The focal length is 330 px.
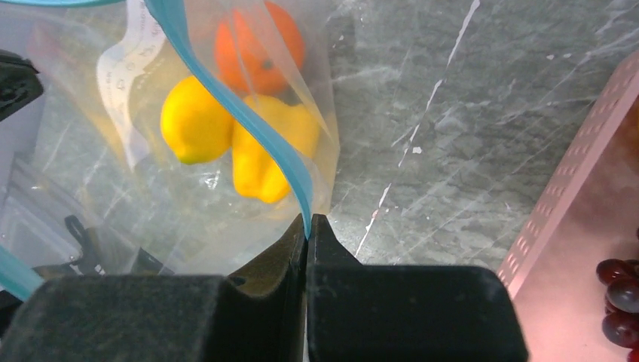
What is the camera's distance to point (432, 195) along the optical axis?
28.7 cm

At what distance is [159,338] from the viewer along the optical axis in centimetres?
3.0

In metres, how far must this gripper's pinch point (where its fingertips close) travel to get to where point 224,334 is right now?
0.114

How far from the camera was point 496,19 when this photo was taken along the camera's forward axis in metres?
0.262

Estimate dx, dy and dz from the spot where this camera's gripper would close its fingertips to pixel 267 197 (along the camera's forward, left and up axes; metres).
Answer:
(0.132, 0.044, 0.003)

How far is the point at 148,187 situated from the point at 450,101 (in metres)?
0.362

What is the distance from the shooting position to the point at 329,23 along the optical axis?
0.313m

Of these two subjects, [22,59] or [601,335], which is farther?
[601,335]

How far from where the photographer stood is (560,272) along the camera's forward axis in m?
0.252

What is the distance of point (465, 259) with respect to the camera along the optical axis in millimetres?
280

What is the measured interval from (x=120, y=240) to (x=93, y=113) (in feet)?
0.578

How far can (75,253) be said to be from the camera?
46.2 cm

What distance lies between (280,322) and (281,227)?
0.293m

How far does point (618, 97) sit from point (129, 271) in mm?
522

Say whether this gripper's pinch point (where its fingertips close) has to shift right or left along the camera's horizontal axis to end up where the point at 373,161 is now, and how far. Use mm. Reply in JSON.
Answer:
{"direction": "right", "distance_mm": 50}

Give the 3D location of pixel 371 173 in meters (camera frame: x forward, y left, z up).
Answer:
(0.306, -0.043, 0.005)

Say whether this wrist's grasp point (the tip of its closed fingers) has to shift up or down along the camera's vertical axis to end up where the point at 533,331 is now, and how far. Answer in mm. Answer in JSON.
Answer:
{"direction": "down", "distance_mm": 104}

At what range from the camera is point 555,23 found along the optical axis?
248 mm

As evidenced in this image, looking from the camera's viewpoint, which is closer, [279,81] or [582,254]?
[582,254]

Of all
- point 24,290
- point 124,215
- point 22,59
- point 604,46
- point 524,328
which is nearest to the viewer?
point 22,59

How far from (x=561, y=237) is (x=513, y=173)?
60 millimetres

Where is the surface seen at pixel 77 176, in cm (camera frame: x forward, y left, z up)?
(45.8, 35.0, 0.4)

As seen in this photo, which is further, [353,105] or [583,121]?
[353,105]

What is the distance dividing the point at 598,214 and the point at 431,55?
179mm

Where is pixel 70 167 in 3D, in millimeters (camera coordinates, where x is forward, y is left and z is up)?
(462, 364, 18)

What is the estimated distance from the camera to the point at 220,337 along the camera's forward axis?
0.112 ft

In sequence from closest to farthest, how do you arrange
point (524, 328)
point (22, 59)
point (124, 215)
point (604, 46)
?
1. point (22, 59)
2. point (604, 46)
3. point (524, 328)
4. point (124, 215)
